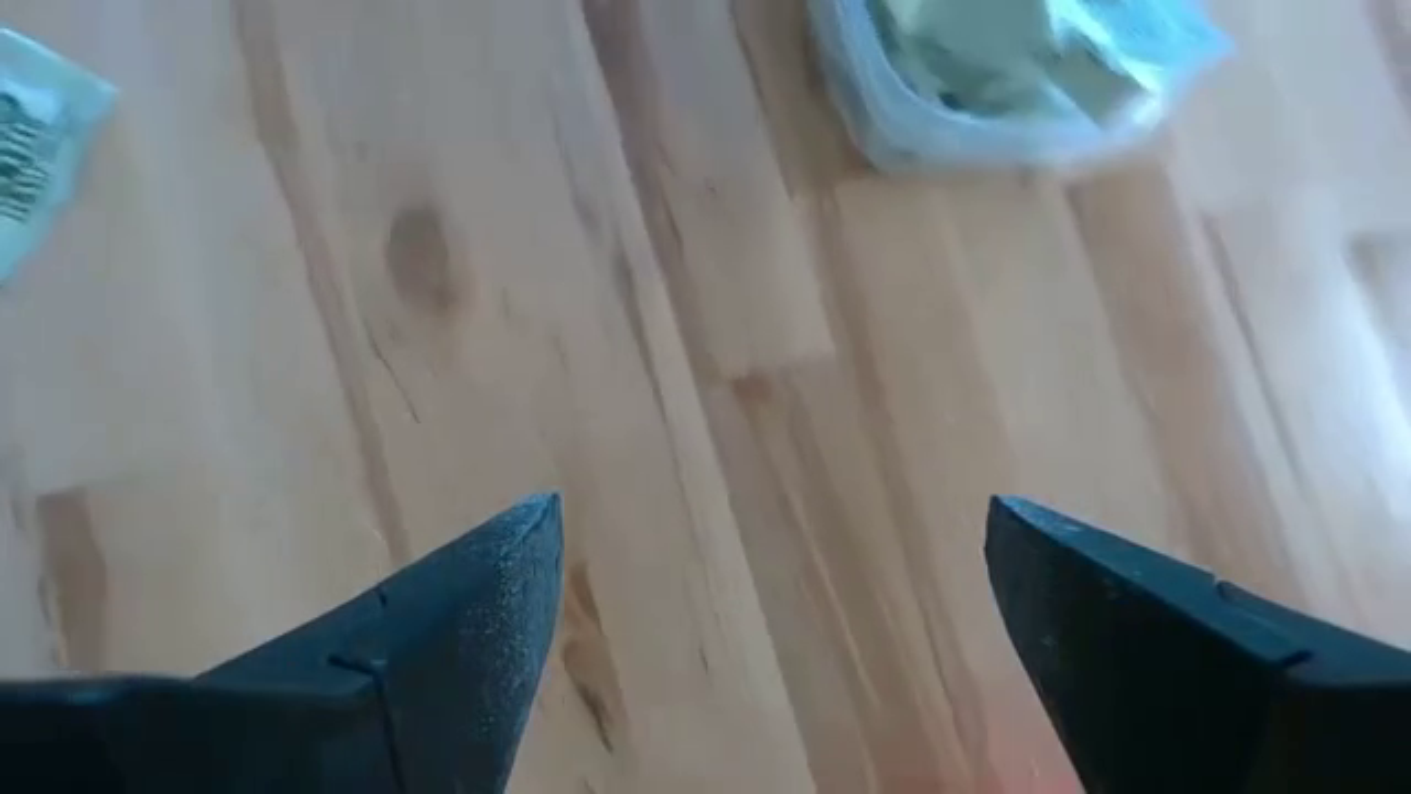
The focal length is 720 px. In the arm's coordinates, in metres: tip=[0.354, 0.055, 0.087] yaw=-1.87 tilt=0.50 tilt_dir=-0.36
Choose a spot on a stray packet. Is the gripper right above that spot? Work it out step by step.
Stray packet: at (56, 100)
Spot straight below the gripper: (736, 513)
Error right in the picture ~ -0.193 m
Error up in the picture ~ 0.113 m
Picture right, in the arm's axes = (cos(yaw), sin(yaw)) = (cos(-1.87), sin(-1.87)) = (-0.295, -0.956)
Picture up, in the arm's axes = (-sin(yaw), cos(yaw)) = (0.956, -0.295)
Move = error right * picture right + error up * picture up = -0.193 * (-0.295, -0.956) + 0.113 * (0.956, -0.295) = (0.165, 0.151) m
New position = tip + move = (0.354, 0.055) + (0.165, 0.151) = (0.519, 0.206) m
Distance to move = sqrt(0.165**2 + 0.151**2) = 0.224 m
Lined up (within 0.02 m)? 0.224 >= 0.02, so no
